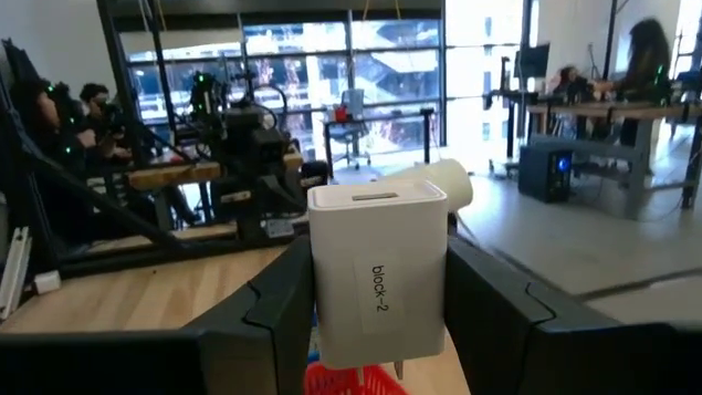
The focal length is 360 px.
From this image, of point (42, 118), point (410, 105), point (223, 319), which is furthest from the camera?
point (410, 105)

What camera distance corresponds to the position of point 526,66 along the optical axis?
348.4cm

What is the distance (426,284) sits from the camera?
0.10 meters

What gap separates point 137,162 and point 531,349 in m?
1.97

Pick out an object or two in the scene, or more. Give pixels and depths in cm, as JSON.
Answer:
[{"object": "white block", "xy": [377, 271], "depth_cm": 9.4}]

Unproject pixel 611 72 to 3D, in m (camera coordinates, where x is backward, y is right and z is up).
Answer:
(-3.463, 2.530, 1.211)

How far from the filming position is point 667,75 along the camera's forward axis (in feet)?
9.02

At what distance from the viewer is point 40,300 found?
1.892ft

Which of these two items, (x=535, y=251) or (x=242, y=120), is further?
(x=535, y=251)

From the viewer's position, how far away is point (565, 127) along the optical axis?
3455 millimetres

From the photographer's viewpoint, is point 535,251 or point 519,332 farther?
point 535,251

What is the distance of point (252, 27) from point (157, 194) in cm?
289.8

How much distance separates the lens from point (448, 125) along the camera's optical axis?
4.61 meters

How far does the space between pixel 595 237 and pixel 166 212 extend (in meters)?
2.70

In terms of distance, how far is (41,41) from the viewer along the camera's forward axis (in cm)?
297.1

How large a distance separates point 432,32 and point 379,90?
937 millimetres

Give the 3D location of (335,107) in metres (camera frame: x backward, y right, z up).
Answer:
(-4.222, -0.182, 1.050)

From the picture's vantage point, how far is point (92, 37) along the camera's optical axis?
3.02 m
